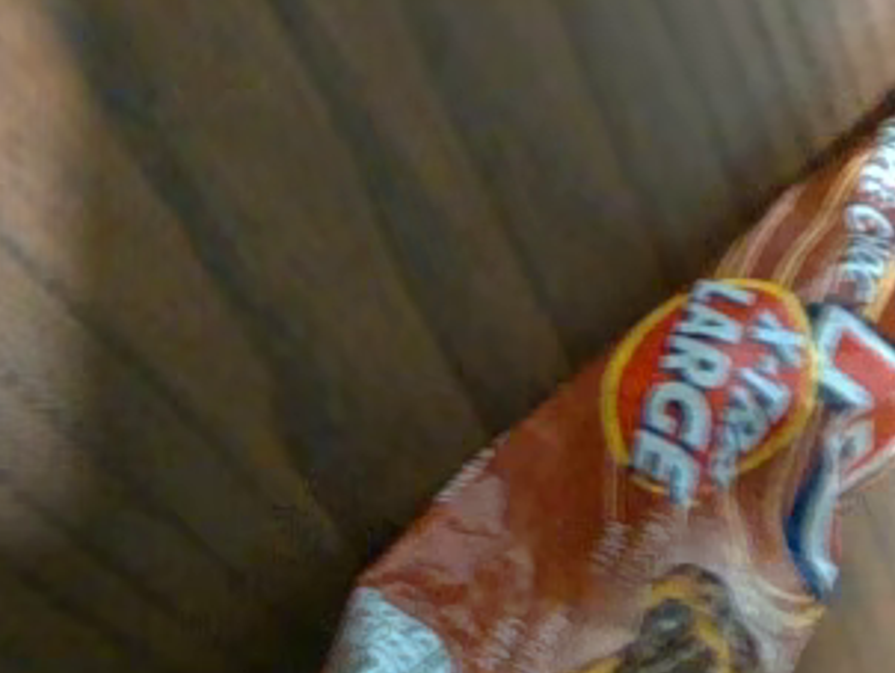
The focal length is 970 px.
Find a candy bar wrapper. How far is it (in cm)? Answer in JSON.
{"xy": [748, 493], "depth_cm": 10.5}
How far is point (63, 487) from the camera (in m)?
0.083
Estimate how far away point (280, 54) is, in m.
0.086
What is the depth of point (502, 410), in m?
0.111
